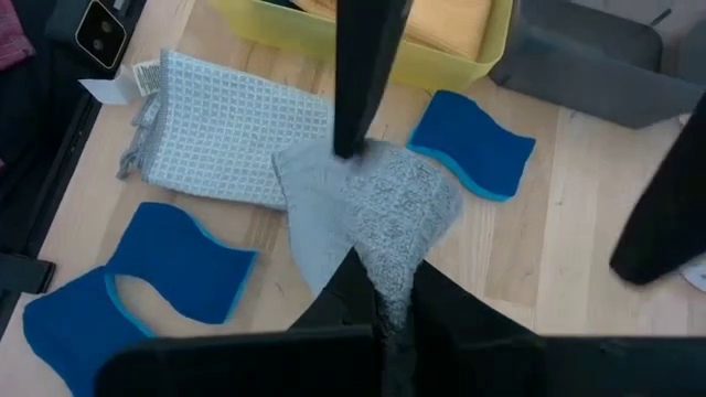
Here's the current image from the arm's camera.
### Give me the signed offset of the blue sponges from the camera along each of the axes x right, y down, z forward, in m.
(0.106, -0.055, 0.319)

